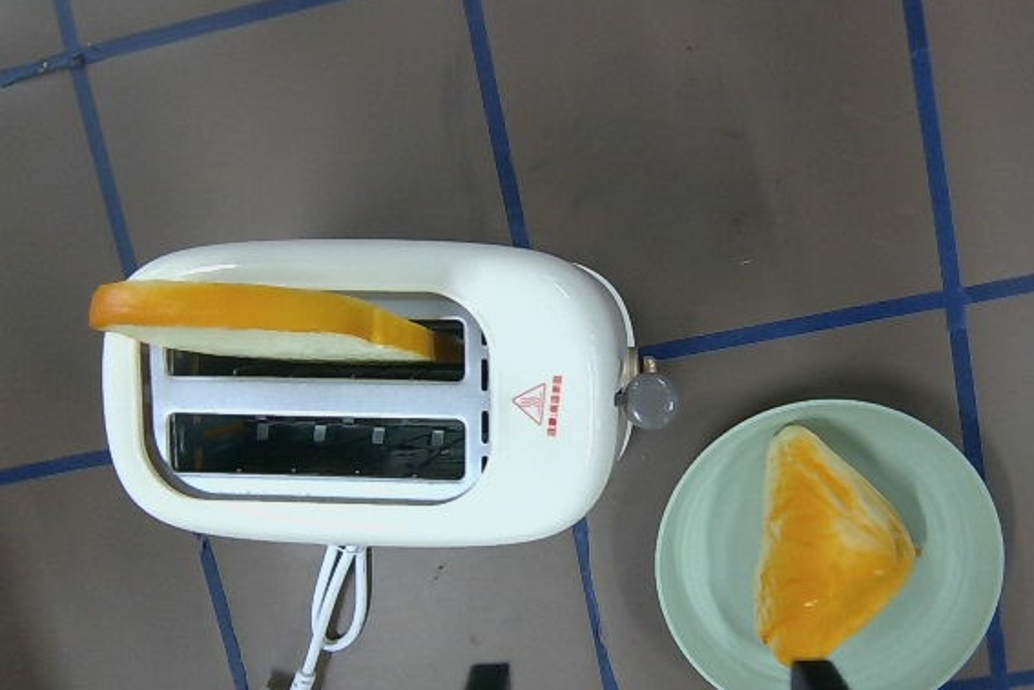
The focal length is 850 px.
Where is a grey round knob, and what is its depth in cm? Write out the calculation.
Location: (650, 395)
Edges: (630, 381), (669, 420)
Span in pixels = sqrt((669 - 630)**2 + (420 - 381)**2) = 55 px
Actual span ~ 2.3 cm
Distance from the camera = focal length * actual span / span in pixels = 850 * 2.3 / 55 = 35.5 cm
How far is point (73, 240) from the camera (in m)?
0.528
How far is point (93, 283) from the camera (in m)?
0.532
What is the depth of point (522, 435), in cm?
35.1
